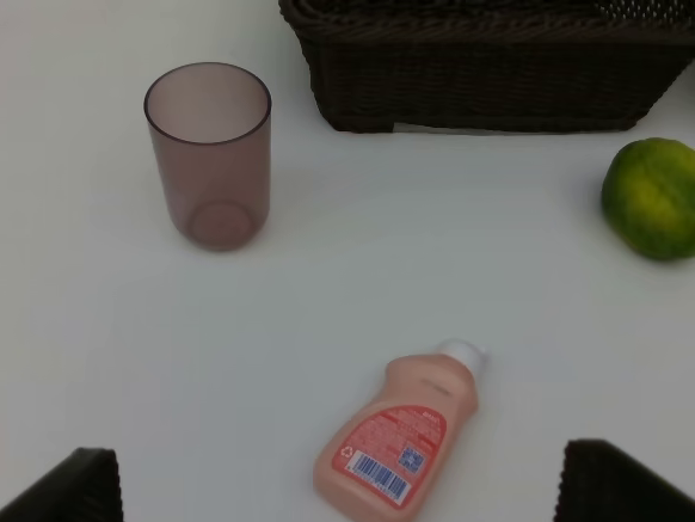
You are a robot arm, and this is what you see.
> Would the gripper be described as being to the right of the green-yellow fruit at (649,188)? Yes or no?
No.
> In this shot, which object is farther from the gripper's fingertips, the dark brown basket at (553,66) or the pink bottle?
dark brown basket
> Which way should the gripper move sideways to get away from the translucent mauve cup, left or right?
right
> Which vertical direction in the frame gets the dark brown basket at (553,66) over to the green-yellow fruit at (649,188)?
down
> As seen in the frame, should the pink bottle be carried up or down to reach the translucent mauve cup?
up
